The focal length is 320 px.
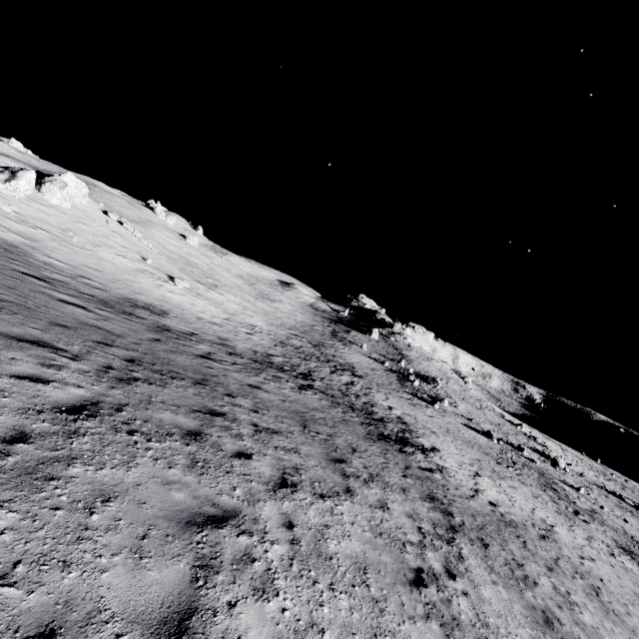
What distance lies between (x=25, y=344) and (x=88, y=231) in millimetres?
28308

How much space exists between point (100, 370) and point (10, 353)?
1.73 m

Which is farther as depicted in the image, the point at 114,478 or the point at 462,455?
the point at 462,455

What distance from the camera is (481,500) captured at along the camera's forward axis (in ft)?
48.0

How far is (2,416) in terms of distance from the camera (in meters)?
4.34

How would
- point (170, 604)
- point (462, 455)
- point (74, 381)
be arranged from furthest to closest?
point (462, 455)
point (74, 381)
point (170, 604)

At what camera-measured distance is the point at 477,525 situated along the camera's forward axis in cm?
1106

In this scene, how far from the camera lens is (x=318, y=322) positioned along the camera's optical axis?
76.5 m

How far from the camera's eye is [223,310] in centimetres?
3684

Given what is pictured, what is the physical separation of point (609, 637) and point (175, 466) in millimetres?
11512

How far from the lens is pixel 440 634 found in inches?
192

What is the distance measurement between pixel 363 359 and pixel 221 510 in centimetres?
5454

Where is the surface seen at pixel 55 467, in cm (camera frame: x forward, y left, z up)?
(398, 329, -185)

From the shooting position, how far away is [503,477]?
2305 centimetres

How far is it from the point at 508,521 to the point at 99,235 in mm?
37098

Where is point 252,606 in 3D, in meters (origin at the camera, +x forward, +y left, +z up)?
(3.58, 0.76, -3.22)

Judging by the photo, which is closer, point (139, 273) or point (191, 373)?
point (191, 373)

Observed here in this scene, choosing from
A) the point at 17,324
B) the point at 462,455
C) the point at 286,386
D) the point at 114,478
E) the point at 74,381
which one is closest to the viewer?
the point at 114,478

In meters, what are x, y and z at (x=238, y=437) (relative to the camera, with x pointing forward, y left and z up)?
(7.83, 1.99, -2.90)

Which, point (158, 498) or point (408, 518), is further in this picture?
point (408, 518)

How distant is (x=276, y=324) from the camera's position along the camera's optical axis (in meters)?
49.4

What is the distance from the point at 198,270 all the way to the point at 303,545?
176ft

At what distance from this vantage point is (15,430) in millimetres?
4211
